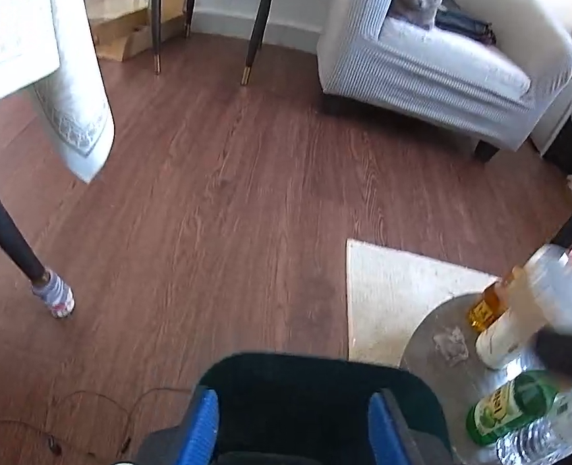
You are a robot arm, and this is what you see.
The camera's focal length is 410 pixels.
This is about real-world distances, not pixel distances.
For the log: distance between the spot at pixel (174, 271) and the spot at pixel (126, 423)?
About 285 mm
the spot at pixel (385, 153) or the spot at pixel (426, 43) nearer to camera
The spot at pixel (426, 43)
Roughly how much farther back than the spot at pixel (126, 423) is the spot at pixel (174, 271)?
About 201 mm
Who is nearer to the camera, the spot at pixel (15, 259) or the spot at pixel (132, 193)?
The spot at pixel (15, 259)
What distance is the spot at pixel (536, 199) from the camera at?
About 1207 mm
